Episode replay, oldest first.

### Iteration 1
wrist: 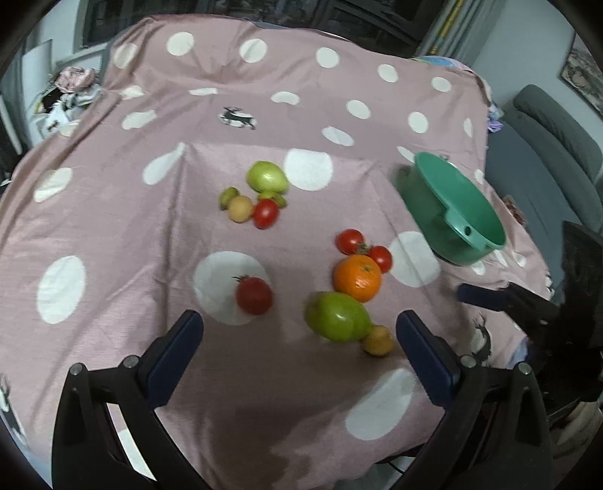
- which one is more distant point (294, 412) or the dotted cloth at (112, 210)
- the dotted cloth at (112, 210)
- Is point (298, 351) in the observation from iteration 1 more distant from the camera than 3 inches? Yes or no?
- yes
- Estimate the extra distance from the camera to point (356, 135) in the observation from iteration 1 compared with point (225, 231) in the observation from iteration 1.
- 9.3 inches

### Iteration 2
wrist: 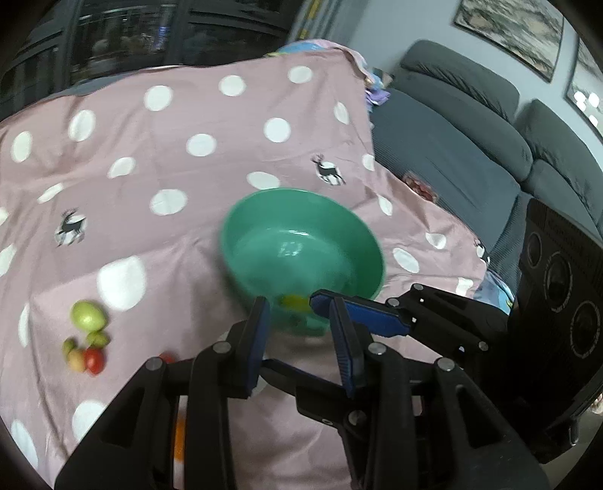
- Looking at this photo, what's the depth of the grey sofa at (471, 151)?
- 23.9 inches

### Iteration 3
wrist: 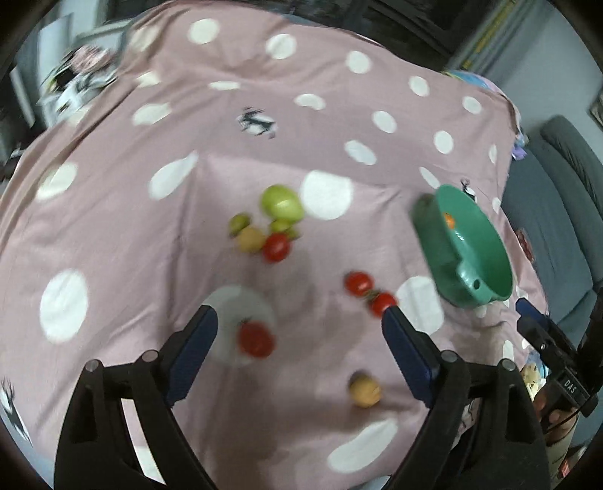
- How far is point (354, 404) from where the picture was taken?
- 6.6 inches

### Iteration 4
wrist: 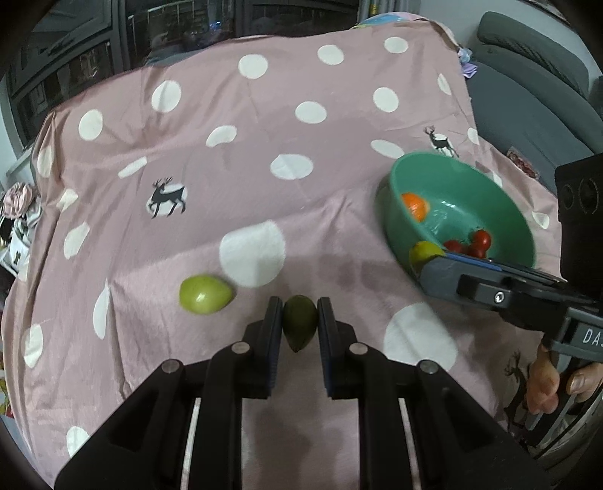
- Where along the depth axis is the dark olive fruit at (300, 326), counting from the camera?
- 4.3 inches

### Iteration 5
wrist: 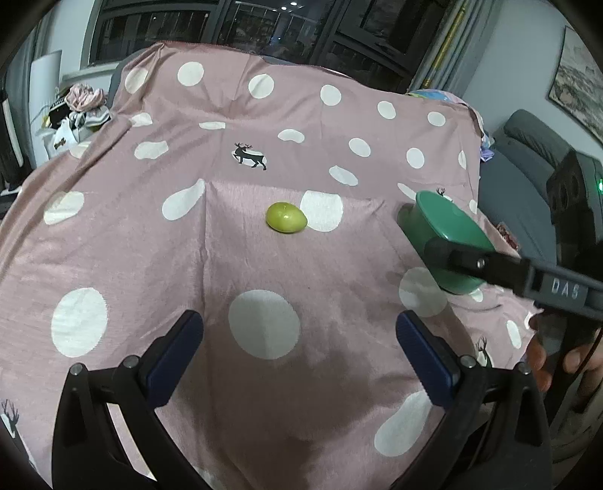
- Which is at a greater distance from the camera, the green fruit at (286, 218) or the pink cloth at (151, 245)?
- the green fruit
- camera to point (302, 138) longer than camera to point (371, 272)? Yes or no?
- yes
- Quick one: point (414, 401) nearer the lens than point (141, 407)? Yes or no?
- no

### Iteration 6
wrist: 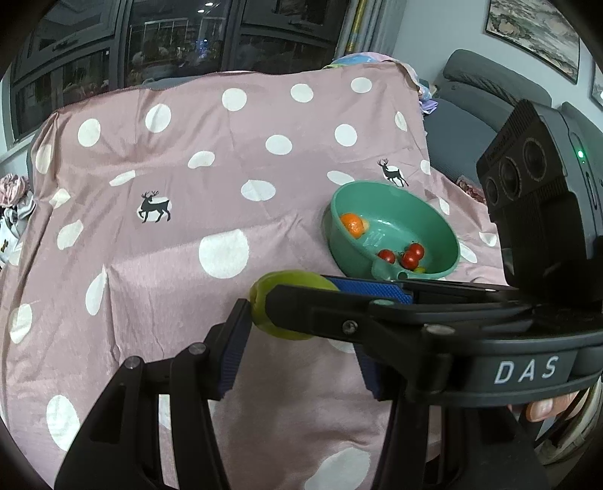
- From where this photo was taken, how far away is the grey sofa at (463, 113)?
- 26.0 inches
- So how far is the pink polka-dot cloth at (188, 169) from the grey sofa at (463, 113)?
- 39.8 inches
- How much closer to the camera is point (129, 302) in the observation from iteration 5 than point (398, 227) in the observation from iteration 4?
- 2.0 inches
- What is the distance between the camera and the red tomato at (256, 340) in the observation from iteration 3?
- 6.4 inches
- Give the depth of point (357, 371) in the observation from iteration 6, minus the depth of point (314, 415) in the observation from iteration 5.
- 2.7 inches
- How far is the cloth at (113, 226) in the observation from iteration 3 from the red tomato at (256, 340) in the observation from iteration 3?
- 7.2 inches
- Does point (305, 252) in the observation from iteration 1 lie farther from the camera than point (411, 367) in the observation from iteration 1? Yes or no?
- yes
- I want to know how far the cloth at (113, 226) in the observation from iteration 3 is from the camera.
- 7.0 inches
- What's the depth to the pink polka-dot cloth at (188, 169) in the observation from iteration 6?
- 17.7 inches
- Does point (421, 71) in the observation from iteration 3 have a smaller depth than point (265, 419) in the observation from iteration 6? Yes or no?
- no
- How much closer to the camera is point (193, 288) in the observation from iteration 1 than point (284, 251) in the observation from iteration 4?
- 2.8 inches
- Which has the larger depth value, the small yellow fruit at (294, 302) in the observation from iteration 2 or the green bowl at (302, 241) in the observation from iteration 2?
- the green bowl
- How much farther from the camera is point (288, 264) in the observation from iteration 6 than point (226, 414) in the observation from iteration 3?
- 6.4 inches
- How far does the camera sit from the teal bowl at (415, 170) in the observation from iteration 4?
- 10.5 inches
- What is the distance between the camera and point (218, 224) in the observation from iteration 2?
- 12.2 inches
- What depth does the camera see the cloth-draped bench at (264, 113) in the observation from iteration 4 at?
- 16.9 inches
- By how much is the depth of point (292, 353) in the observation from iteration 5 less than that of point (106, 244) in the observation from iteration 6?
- 2.9 inches
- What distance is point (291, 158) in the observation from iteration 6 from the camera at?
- 21.0 inches
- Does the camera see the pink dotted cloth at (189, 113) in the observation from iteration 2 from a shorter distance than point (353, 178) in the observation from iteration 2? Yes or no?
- yes
